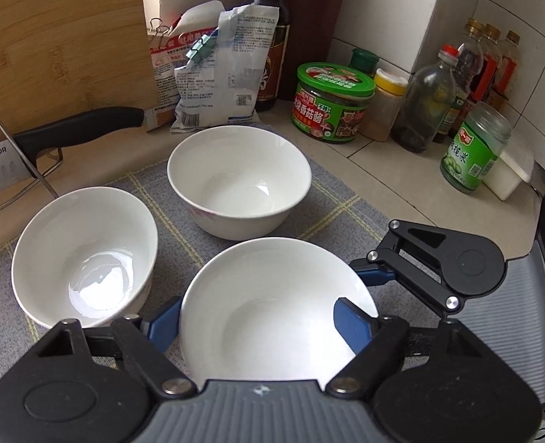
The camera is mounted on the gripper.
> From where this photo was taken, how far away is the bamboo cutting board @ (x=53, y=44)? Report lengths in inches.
6.3 in
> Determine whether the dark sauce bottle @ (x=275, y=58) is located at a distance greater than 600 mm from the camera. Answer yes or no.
No
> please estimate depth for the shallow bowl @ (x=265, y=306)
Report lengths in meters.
0.171 m
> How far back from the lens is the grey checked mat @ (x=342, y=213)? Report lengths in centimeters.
27.5 cm
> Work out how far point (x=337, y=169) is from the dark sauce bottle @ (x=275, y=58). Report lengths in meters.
0.164 m
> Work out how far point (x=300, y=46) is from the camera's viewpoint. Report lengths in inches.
13.6 in
